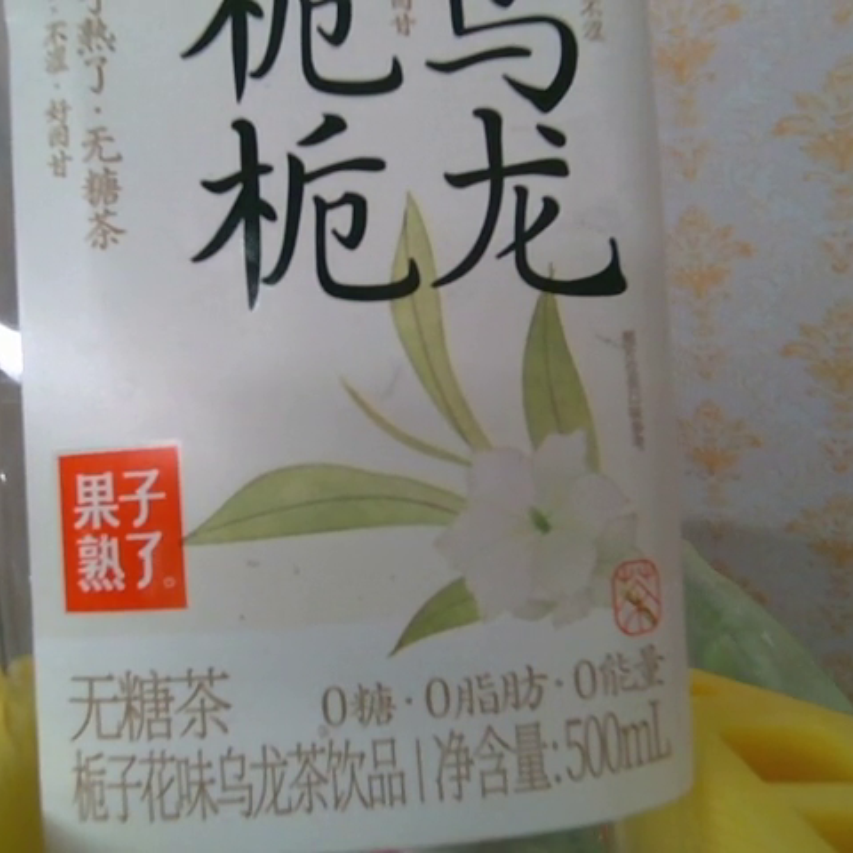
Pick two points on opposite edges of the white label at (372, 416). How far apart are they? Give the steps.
True size ≈ 5.6 cm
Edge pixels: (26, 433), (669, 402)
Size in pixels = √((669 - 26)² + (433 - 402)²) = 644 px
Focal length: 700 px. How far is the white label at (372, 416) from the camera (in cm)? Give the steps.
Depth = focal length · true size / size in pixels = 700 · 5.6 / 644 = 6.1 cm
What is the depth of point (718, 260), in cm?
40.1
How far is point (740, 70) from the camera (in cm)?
35.4
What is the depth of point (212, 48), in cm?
6.0
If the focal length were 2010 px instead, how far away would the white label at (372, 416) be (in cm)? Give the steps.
Depth = focal length · true size / size in pixels = 2010 · 5.6 / 644 = 17.5 cm
